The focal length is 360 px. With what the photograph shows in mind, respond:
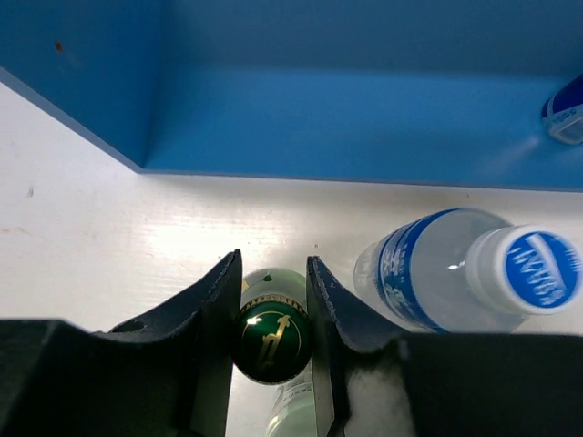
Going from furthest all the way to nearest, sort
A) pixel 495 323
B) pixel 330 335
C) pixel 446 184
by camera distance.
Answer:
pixel 446 184
pixel 495 323
pixel 330 335

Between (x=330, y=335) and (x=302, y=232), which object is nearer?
(x=330, y=335)

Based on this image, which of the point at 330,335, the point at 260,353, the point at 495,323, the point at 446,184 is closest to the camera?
the point at 330,335

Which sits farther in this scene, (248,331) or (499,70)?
(499,70)

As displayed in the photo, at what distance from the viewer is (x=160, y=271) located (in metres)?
0.323

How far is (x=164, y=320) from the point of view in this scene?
0.078 meters

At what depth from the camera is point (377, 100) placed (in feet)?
1.098

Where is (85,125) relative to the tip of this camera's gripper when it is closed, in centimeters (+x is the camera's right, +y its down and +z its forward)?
(-13.3, -8.2, 9.0)

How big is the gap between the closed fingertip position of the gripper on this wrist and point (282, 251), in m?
0.173

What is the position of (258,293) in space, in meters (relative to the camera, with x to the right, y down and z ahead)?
(-0.011, 0.026, 0.128)

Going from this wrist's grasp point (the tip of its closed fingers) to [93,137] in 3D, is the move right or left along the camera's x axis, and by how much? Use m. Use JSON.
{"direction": "left", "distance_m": 0.136}

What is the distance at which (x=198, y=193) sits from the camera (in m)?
0.334

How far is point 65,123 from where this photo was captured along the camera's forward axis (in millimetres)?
231

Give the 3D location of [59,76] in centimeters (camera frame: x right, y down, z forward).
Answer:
(-13.8, -8.7, 21.1)

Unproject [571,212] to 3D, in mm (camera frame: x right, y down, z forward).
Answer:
(256, -8, 321)

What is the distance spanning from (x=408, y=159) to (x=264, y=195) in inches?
5.34

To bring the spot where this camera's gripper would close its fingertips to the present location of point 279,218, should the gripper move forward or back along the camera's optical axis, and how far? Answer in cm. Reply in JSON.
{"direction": "forward", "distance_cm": 17.8}

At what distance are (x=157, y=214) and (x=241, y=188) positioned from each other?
83 millimetres

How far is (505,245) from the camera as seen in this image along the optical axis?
11.5cm

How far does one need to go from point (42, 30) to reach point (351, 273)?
274mm

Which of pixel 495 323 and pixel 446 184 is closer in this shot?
pixel 495 323

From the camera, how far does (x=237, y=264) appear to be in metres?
0.128

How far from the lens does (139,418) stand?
0.050 metres

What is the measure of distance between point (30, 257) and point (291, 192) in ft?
0.825

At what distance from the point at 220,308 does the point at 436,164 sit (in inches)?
11.33

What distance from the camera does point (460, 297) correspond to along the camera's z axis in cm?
14.3

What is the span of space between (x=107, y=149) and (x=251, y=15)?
197mm
